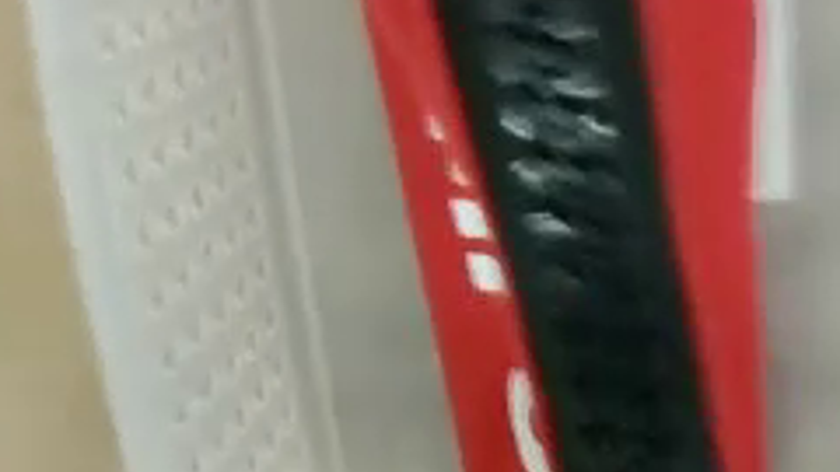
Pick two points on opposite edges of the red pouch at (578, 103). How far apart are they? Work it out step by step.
Actual span ≈ 5.9 cm
Endpoints: (394, 145), (752, 64)
Apparent span = √((752 − 394)² + (145 − 64)²) = 367 px
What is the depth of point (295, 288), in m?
0.29
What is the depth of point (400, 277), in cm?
28.5
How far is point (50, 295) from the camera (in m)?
0.30
